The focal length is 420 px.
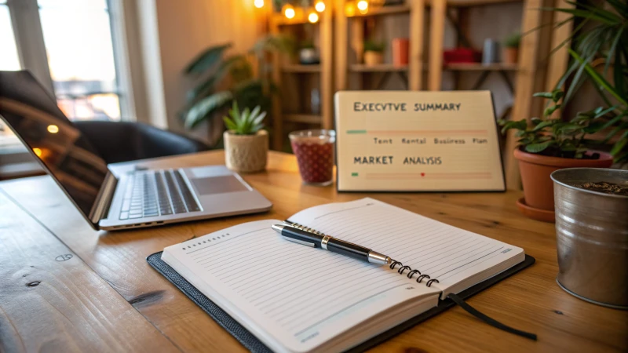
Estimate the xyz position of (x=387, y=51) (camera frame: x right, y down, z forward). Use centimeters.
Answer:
(55, -93, 312)

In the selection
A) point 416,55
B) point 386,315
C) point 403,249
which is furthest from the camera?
point 416,55

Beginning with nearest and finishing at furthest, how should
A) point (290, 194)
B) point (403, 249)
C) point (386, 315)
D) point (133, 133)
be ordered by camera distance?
point (386, 315)
point (403, 249)
point (290, 194)
point (133, 133)

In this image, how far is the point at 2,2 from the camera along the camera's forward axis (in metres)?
2.39

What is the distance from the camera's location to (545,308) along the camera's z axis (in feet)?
1.50

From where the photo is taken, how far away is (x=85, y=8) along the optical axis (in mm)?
2736

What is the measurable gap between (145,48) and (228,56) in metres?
0.62

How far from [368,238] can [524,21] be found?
2.10 meters

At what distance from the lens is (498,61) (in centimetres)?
252

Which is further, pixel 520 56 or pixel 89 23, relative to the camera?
pixel 89 23

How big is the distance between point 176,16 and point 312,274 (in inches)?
112

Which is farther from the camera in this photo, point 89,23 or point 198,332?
point 89,23

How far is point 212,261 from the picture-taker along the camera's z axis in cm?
54

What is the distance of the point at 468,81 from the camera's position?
286 centimetres

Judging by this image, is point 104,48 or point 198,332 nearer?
point 198,332

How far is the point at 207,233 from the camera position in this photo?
0.69 metres

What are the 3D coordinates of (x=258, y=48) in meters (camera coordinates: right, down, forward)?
(-0.40, -0.92, 3.01)

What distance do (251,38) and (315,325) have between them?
3.33m

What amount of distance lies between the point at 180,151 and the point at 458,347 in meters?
1.44

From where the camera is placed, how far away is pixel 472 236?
2.05 feet

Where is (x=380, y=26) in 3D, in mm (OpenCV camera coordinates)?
(494, -1119, 3115)

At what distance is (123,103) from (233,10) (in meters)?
1.10

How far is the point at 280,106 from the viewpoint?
3.53 meters
